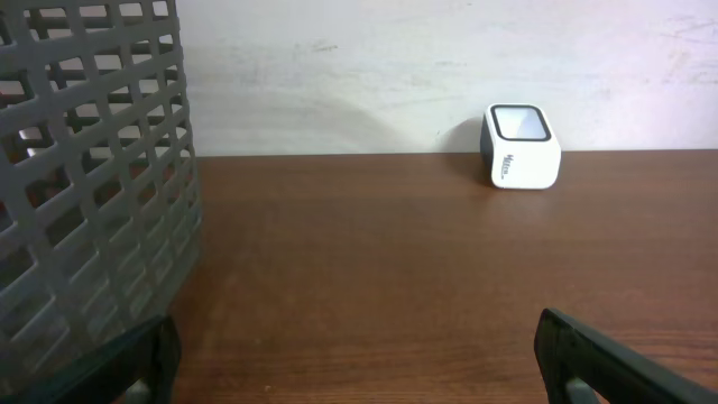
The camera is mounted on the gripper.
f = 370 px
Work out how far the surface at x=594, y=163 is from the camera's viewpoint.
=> 23.0 in
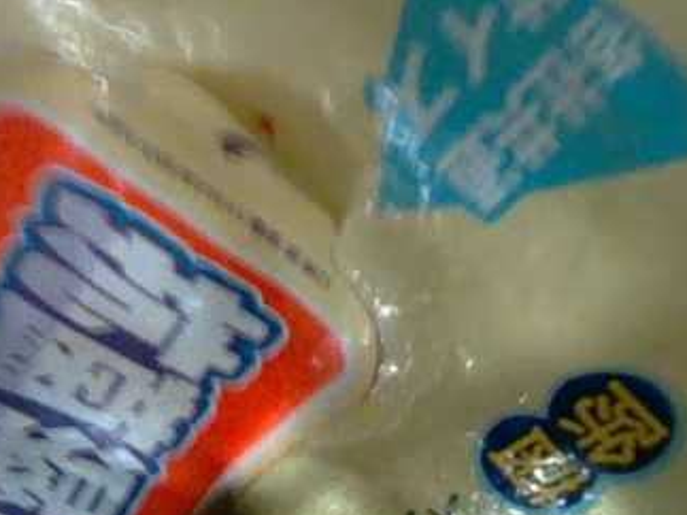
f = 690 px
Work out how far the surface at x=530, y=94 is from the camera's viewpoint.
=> 2.6 in
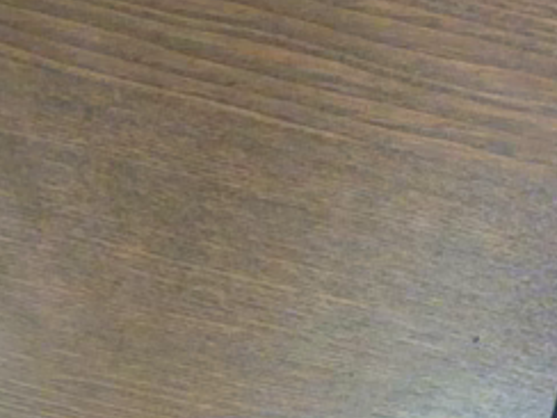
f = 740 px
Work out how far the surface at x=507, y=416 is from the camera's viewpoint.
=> 10.3 in
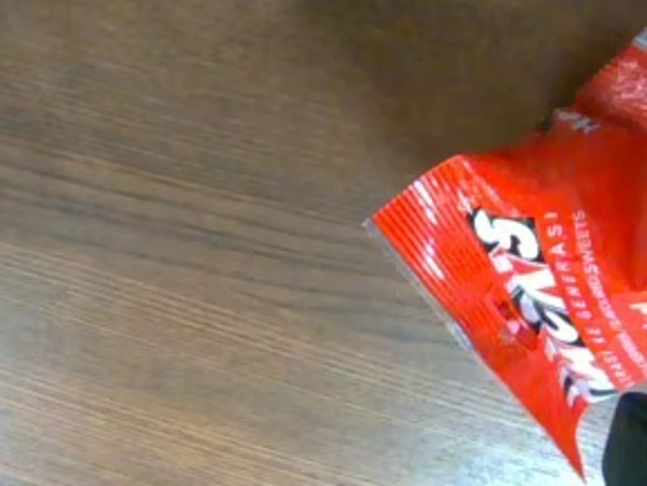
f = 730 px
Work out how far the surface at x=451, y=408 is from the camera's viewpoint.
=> 10.5 in
